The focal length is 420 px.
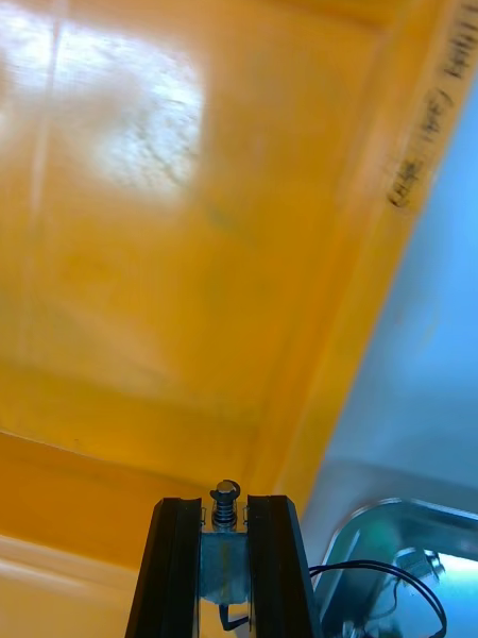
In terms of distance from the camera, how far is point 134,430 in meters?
0.260

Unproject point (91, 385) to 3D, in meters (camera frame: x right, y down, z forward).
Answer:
(-0.089, 0.040, 0.251)

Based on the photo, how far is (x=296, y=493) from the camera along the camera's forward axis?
18.7 centimetres

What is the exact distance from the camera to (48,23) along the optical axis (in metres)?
0.190

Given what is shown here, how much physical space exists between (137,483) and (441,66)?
0.261 m

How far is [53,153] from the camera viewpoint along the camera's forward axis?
0.209 m

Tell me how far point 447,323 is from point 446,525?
0.139 meters

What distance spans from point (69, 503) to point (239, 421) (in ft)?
0.353

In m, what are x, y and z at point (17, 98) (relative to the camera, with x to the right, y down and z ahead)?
(-0.110, -0.109, 0.201)

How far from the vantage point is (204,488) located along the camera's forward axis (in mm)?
270

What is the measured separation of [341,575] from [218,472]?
11.7 centimetres

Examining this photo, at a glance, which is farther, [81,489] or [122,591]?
[81,489]

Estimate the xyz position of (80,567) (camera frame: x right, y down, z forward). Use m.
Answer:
(-0.081, 0.126, 0.210)

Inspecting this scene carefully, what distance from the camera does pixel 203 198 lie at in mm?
213

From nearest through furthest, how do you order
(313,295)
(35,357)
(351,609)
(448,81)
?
(448,81), (313,295), (35,357), (351,609)

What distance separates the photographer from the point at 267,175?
20.8 cm

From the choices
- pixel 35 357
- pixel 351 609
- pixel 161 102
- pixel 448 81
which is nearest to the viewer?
pixel 448 81

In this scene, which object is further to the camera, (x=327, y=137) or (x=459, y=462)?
(x=459, y=462)

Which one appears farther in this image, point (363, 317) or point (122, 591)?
point (122, 591)

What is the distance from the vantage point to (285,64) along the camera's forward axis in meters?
0.192

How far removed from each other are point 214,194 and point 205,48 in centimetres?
6.6

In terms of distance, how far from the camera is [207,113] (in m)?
0.200

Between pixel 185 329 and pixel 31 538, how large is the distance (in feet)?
0.437
